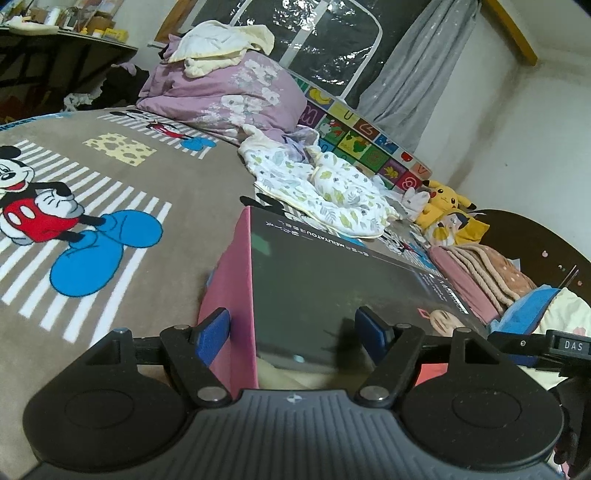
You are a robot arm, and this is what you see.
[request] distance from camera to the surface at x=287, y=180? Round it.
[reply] Roughly 84 cm
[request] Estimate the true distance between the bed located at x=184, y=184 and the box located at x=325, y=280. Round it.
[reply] Roughly 42 cm
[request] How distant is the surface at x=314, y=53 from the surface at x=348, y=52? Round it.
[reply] Roughly 21 cm
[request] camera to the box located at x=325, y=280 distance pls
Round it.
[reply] Roughly 19 cm
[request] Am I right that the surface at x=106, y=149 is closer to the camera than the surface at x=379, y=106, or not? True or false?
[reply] True
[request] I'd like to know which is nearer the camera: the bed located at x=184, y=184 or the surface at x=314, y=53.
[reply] The bed located at x=184, y=184
